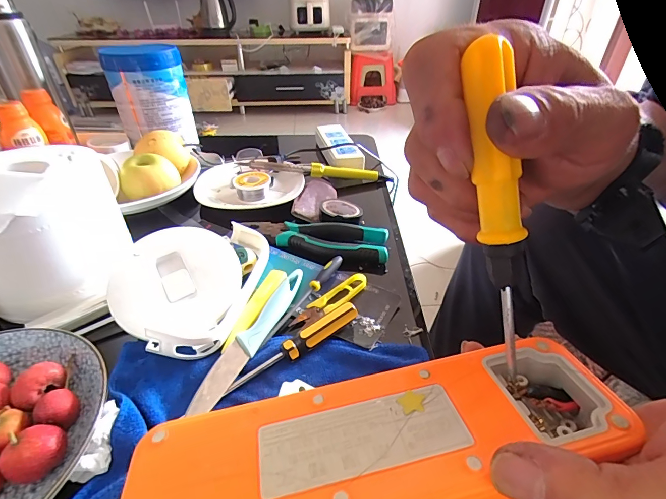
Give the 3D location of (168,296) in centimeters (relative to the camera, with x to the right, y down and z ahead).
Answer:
(-15.1, 4.3, 33.0)

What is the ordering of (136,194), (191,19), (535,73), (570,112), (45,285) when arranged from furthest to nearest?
(191,19) > (136,194) > (45,285) > (535,73) > (570,112)

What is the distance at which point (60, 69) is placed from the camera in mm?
1707

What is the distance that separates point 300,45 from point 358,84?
0.40 metres

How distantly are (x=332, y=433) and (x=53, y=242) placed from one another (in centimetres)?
30.9

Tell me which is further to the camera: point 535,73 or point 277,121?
point 277,121

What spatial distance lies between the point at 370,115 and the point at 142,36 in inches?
49.59

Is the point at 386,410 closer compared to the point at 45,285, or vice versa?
the point at 386,410

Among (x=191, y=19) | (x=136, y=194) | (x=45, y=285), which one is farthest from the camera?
(x=191, y=19)

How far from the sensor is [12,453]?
0.706 ft

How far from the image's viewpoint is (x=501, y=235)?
13.8 cm

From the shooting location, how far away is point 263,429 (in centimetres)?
14.4

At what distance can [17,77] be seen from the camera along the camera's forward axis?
591mm

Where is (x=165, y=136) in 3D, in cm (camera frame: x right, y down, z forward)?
(-25.2, -17.1, 54.6)

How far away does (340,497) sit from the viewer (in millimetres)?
119

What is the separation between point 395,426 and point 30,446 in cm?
23.0

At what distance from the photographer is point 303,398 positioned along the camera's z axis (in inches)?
6.15

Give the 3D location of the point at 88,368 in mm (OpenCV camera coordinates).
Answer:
(-187, 91, 274)

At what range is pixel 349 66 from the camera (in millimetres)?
2108

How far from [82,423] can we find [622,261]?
0.45m

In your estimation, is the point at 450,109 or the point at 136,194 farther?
the point at 136,194

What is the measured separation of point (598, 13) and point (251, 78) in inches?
70.98

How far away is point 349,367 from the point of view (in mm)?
304
